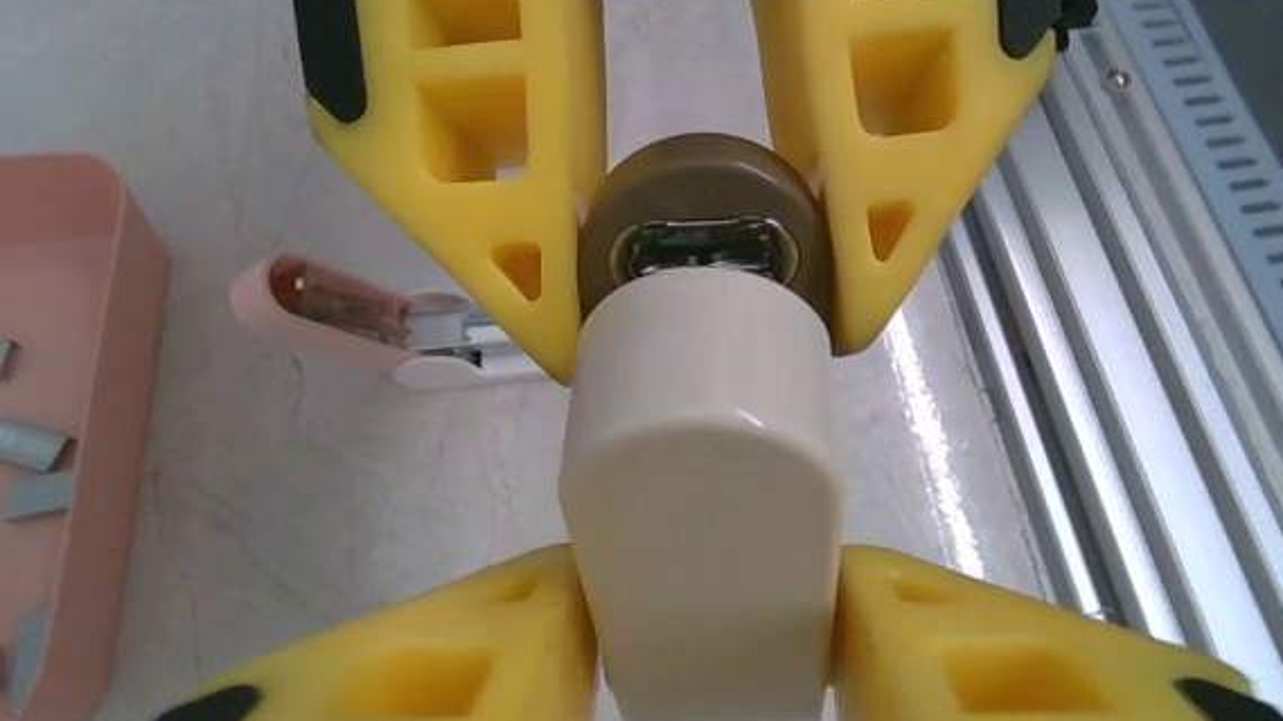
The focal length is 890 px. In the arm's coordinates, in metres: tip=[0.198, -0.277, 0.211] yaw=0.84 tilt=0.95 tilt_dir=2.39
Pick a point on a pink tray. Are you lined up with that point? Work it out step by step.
Pink tray: pixel (82, 257)
Where the gripper would land if lowered vertically: (716, 596)
Error right in the picture ≈ -0.223 m
Error up in the picture ≈ 0.141 m
Picture right, in the arm's axes = (cos(yaw), sin(yaw)) = (cos(0.84), sin(0.84)) = (0.667, 0.745)
Picture up, in the arm's axes = (-sin(yaw), cos(yaw)) = (-0.745, 0.667)
Move = error right · picture right + error up · picture up = -0.223 · (0.667, 0.745) + 0.141 · (-0.745, 0.667) = (-0.254, -0.072) m
Target = tip + move = (0.198, -0.277) + (-0.254, -0.072) = (-0.056, -0.349) m
Distance to move = √((-0.254)² + (-0.072)²) = 0.264 m
Lined up (within 0.02 m)? 0.264 ≥ 0.02, so no
